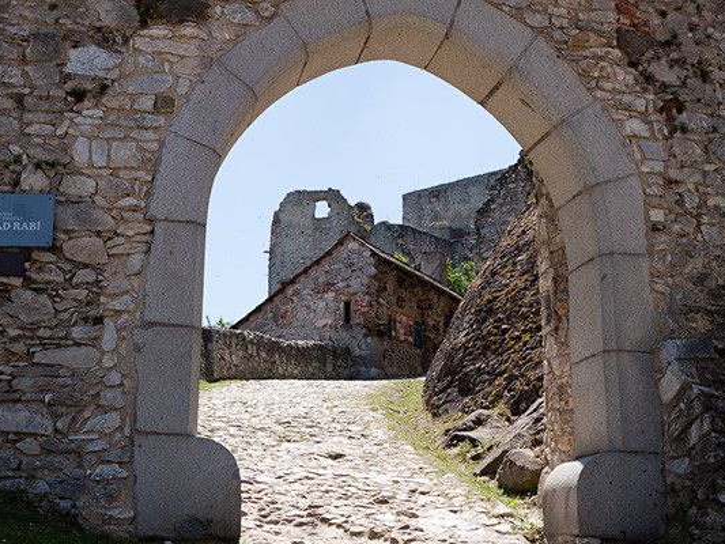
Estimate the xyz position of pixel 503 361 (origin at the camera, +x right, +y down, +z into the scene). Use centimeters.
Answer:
(145, 91, 923)

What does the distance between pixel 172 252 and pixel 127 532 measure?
1.51m

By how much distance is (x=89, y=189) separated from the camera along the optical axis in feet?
16.5

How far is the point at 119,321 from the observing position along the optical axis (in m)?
4.90

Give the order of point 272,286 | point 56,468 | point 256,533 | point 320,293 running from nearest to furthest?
point 56,468 < point 256,533 < point 320,293 < point 272,286

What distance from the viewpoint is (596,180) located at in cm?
577

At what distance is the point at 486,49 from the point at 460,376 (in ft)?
16.0

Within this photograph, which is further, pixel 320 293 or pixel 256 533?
pixel 320 293

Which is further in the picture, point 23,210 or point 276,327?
point 276,327

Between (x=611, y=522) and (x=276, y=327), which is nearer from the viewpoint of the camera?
(x=611, y=522)

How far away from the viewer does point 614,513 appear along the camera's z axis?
5.14 m

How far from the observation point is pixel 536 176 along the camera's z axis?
697cm

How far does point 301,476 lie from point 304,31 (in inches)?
146

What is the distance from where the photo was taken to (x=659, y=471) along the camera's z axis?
5.26 meters

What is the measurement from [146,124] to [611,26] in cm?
309

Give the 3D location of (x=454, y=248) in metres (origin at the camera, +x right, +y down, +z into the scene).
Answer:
(3.12, -0.80, 30.34)

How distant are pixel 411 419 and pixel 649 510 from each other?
5455mm

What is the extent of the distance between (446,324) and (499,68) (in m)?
14.8

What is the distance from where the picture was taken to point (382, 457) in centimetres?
841

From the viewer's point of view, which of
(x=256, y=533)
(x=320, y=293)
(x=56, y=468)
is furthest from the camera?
(x=320, y=293)

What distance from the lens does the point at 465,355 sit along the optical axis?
10083 mm

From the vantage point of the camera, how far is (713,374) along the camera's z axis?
5356mm

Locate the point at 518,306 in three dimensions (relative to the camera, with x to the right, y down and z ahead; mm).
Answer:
(1666, 370, 9592)
